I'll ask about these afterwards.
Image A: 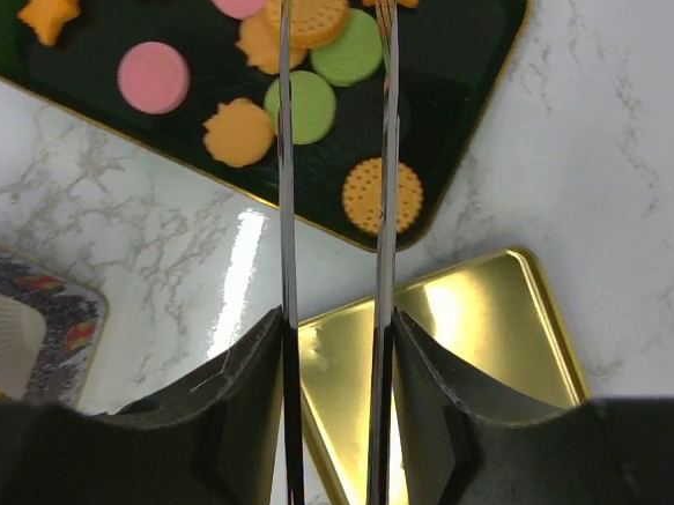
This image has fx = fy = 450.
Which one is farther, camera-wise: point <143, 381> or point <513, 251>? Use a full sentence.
Checking point <143, 381> against point <513, 251>, the farther from the camera turns out to be point <143, 381>.
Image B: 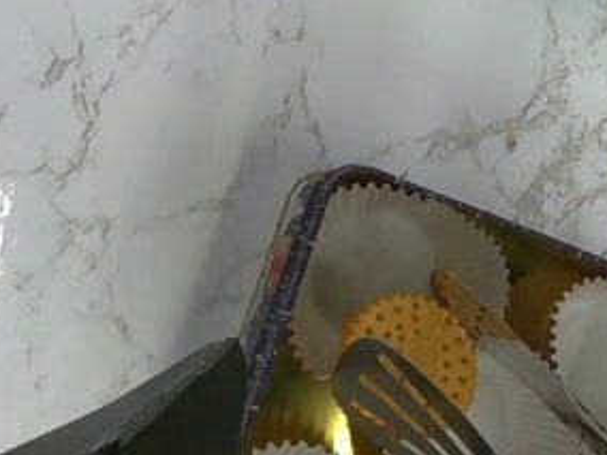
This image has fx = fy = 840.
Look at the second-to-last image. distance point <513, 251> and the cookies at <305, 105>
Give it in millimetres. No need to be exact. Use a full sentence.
The vector from point <513, 251> to the cookies at <305, 105> has a length of 154 mm.
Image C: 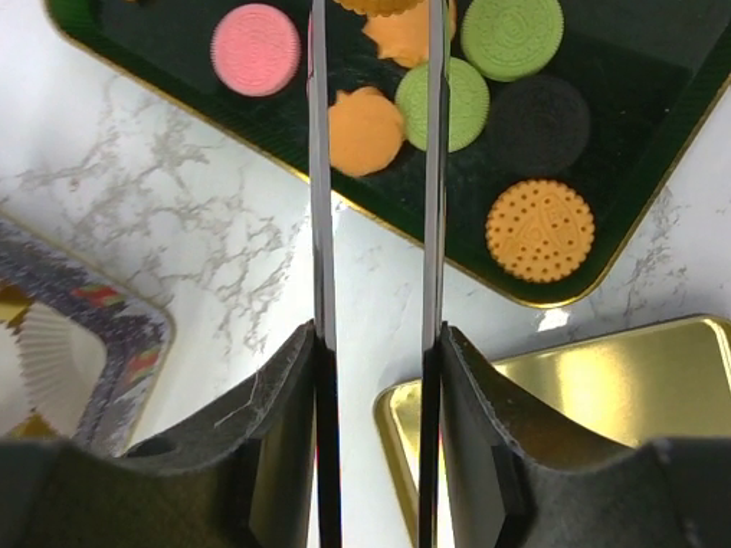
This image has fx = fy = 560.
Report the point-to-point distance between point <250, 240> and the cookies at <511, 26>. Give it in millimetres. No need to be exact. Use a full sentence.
In the real scene, point <250, 240> and the cookies at <511, 26> are separated by 167 mm, point to point.
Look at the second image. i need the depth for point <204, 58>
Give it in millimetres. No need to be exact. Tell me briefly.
From the lens, point <204, 58> is about 302 mm away.
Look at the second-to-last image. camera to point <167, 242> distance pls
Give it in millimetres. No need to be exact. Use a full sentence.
The estimated depth of point <167, 242> from the camera is 300 mm.
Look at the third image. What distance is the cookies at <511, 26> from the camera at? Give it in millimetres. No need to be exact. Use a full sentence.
Measured from the camera, the cookies at <511, 26> are 248 mm away.
